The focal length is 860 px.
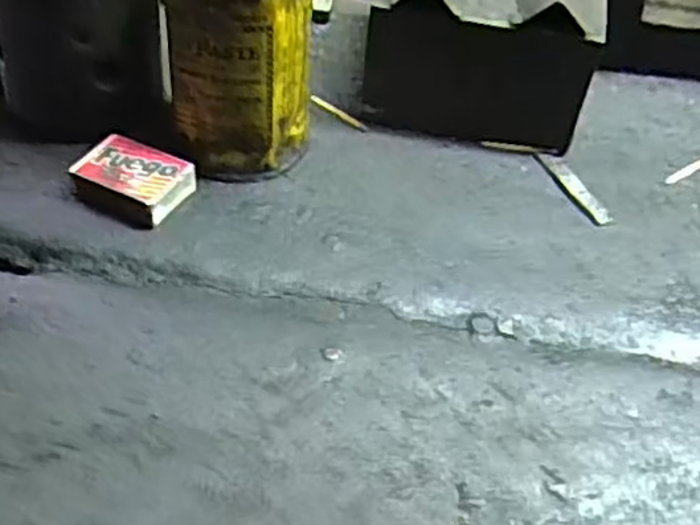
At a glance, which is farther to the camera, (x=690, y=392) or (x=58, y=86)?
(x=58, y=86)

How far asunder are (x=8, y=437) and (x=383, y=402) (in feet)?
0.505

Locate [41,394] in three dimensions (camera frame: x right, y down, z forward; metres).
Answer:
(-0.130, 0.056, 0.356)

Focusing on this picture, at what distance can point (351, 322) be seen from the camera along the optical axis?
0.389m

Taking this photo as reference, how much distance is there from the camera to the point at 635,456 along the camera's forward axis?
351mm

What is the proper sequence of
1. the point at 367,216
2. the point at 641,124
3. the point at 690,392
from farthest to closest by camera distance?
1. the point at 641,124
2. the point at 367,216
3. the point at 690,392

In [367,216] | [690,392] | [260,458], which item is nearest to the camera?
[260,458]

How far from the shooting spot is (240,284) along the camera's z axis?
403 millimetres

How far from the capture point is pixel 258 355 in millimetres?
373

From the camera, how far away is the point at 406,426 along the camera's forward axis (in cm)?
35.2

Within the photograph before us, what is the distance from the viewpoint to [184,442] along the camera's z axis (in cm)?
34.4

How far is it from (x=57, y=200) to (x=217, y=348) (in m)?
0.128

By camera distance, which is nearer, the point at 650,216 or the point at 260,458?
the point at 260,458

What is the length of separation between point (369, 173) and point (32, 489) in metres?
0.235

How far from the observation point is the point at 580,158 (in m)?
0.492

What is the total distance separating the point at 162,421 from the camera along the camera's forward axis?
13.78 inches

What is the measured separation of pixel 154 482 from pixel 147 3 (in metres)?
0.250

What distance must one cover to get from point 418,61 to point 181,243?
0.531 feet

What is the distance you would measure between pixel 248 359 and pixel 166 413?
42 mm

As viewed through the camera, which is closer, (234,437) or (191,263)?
(234,437)

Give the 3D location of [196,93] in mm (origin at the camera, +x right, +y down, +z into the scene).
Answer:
(-76, -84, 423)

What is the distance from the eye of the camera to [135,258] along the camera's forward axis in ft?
1.348

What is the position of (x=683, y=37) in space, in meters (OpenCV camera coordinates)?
(0.199, -0.135, 0.535)
